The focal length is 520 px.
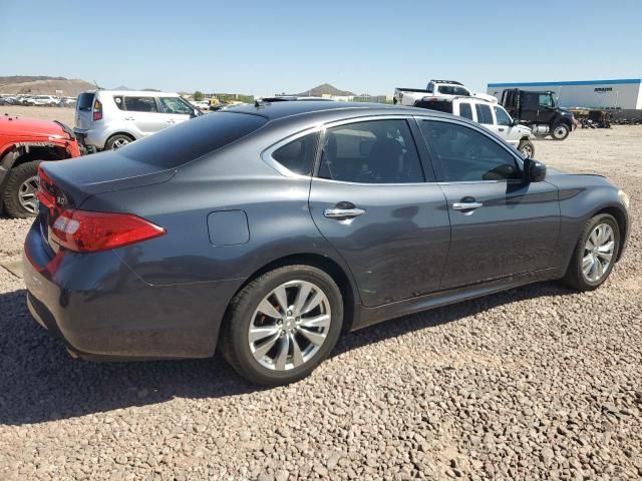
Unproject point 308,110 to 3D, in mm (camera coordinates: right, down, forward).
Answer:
(-80, -824, 3277)

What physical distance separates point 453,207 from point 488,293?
81cm

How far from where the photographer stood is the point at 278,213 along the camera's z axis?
2.78m

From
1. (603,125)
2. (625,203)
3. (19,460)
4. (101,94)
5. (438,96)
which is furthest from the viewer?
(603,125)

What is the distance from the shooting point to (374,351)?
3.48 m

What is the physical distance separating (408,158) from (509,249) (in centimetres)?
108

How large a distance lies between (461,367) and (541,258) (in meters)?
1.34

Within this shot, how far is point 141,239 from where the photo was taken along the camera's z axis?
247 cm

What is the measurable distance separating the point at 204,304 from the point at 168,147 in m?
1.05

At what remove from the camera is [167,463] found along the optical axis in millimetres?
2371

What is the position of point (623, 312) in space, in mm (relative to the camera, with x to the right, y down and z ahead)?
(2489, 590, 4254)

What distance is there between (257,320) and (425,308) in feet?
4.13

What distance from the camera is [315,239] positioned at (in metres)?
2.87

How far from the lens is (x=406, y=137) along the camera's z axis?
3492mm

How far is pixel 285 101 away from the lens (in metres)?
3.77

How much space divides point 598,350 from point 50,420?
3453 mm

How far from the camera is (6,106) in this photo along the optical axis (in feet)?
148

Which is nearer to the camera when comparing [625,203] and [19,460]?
[19,460]

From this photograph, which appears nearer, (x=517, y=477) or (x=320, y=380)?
(x=517, y=477)

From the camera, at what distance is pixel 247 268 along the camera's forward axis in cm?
268

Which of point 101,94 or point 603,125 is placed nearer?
point 101,94

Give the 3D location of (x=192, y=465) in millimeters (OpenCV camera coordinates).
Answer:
(-590, 1031, 2365)

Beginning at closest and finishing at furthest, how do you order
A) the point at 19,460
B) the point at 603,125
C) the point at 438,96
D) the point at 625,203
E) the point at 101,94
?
the point at 19,460 → the point at 625,203 → the point at 101,94 → the point at 438,96 → the point at 603,125
